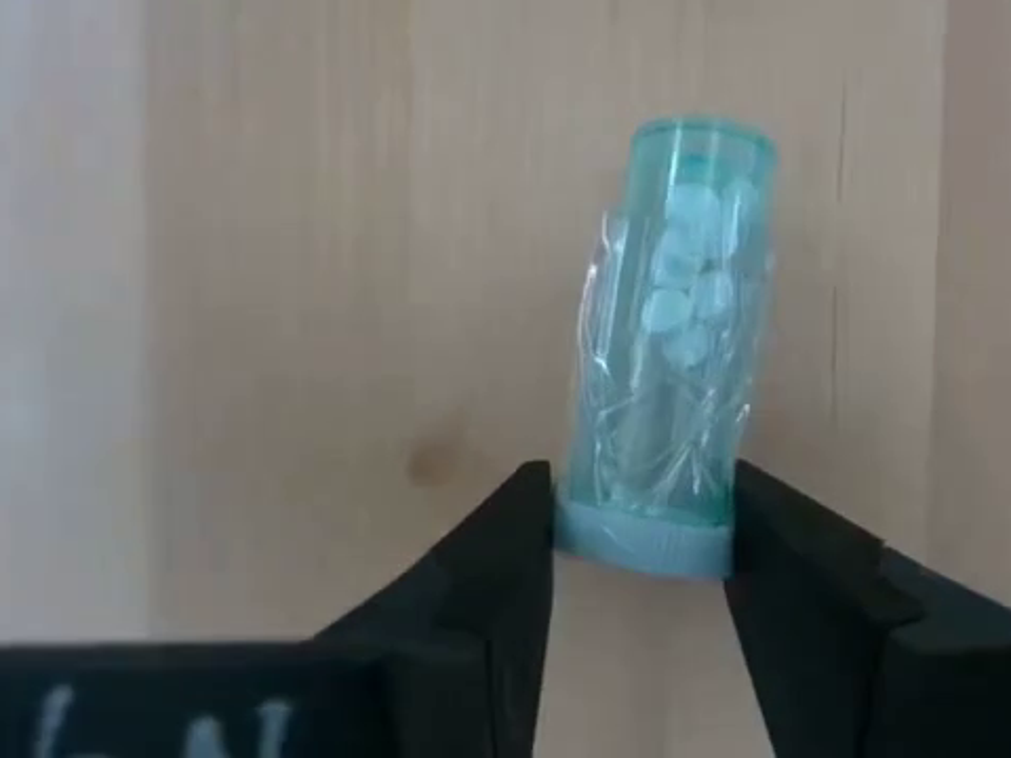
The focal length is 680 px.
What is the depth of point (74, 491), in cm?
12.2
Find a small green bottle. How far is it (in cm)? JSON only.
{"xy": [670, 346], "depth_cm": 9.4}
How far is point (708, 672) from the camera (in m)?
0.123
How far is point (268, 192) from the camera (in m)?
0.119
